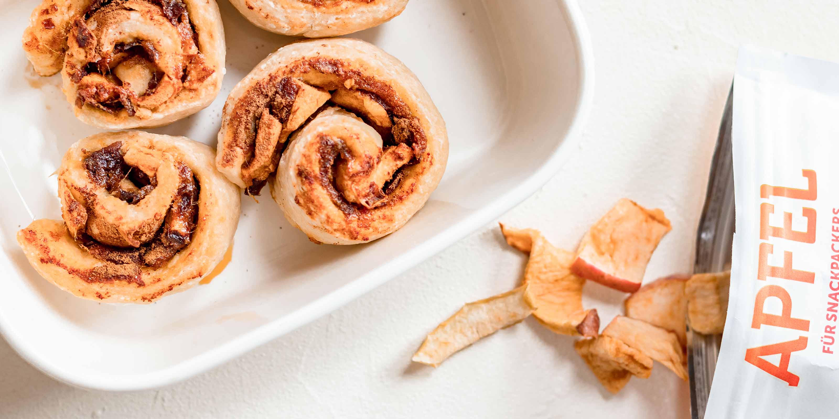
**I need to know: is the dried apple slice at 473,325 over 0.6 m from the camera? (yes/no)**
no

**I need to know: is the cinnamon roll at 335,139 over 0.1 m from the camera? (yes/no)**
yes

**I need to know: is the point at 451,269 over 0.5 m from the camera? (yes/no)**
no

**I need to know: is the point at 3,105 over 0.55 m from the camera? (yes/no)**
no

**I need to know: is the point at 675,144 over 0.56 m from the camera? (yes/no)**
no

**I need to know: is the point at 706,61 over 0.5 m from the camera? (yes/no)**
no

